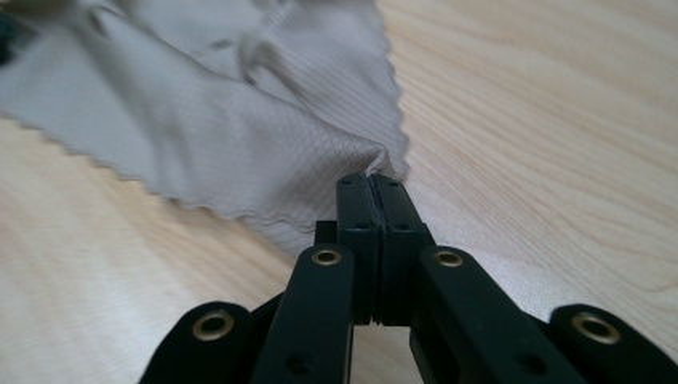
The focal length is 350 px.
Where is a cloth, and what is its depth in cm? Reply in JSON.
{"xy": [240, 103], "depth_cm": 13.0}
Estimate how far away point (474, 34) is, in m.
0.175
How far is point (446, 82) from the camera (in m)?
0.161
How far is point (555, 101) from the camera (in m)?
0.156
